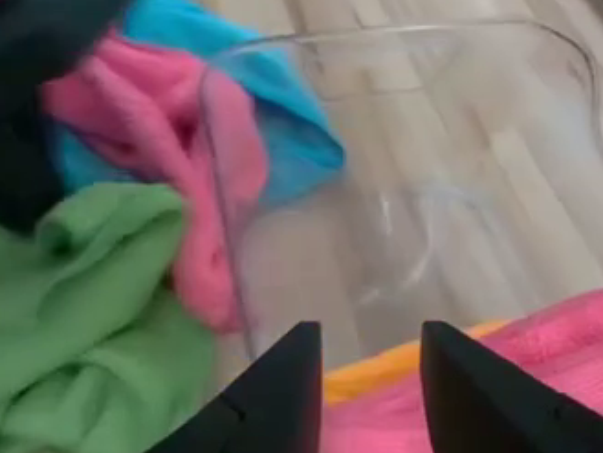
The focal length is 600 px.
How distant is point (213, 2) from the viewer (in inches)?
16.42

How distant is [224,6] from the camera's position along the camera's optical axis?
1.363ft

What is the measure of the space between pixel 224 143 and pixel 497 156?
6.90 inches

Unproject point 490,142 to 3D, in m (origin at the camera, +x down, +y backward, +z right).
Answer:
(-0.052, -0.365, 0.117)

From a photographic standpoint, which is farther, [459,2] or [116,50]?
[459,2]

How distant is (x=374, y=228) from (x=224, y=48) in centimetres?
14.1

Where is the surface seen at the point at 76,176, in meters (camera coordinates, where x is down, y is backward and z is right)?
(-0.025, -0.302, -0.113)

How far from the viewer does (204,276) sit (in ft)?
0.828

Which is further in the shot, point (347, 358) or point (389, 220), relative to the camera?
point (389, 220)

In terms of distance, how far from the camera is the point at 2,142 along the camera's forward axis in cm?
21.4

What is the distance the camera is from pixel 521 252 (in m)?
0.321

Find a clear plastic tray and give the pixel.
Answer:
[438, 110]

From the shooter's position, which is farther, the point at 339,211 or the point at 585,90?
the point at 585,90

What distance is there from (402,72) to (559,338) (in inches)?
9.60

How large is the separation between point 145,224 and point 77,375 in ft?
0.219

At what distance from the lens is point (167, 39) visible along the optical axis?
35.8 centimetres

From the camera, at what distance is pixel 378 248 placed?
1.033ft

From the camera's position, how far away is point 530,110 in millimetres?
384
